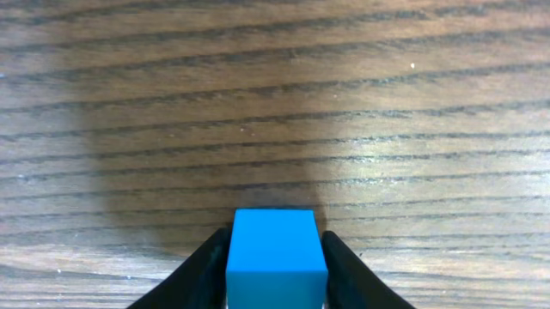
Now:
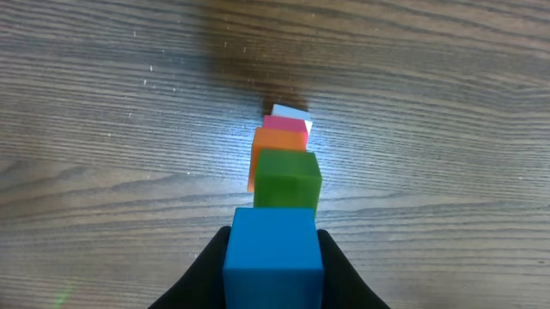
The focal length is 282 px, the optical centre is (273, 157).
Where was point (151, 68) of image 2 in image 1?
out of view
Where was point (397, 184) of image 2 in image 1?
out of view
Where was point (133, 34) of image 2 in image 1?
out of view
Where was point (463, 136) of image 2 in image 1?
out of view
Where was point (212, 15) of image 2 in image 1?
out of view
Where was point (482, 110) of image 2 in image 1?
out of view
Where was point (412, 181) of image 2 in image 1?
out of view
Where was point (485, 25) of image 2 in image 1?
out of view
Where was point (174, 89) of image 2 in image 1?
out of view
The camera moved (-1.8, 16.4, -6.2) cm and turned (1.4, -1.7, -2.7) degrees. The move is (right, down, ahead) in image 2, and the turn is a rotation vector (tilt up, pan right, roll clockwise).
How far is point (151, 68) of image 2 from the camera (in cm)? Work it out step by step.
Same point in image 1: out of view, so can't triangulate
Depth by eye ≈ 19.1 cm
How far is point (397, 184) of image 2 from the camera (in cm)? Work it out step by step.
Same point in image 1: out of view, so can't triangulate
Depth by eye ≈ 22.2 cm
